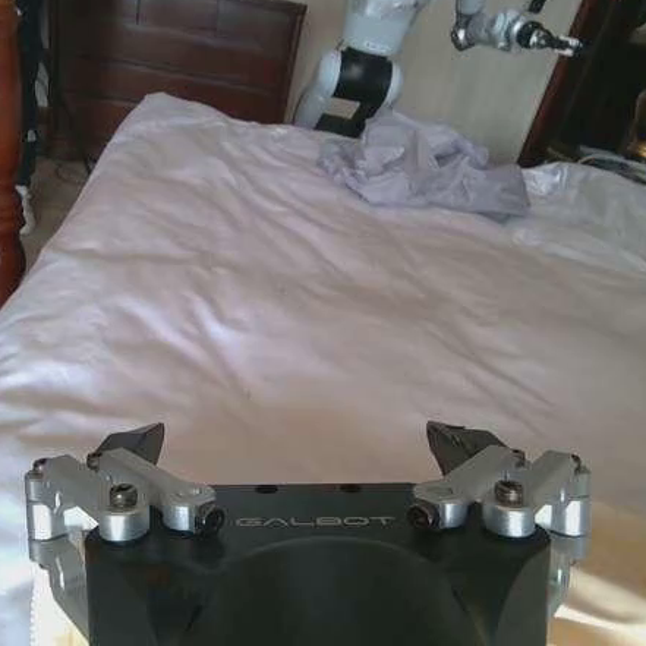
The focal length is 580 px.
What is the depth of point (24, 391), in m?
0.456
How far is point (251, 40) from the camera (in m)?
2.760
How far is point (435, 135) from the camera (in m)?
1.245
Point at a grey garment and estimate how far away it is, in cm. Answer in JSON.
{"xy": [405, 163], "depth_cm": 108.9}
